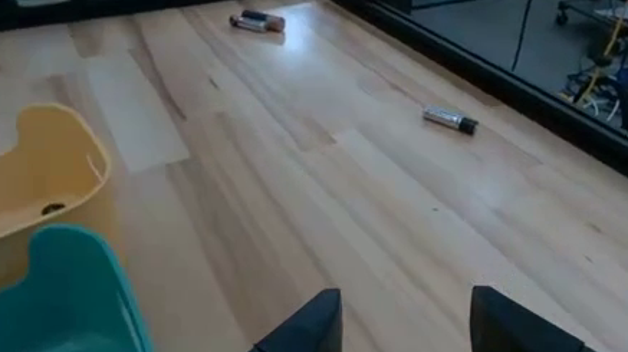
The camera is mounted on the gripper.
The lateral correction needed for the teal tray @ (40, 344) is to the left.
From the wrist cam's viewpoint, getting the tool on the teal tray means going down.
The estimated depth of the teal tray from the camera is 197 millimeters.
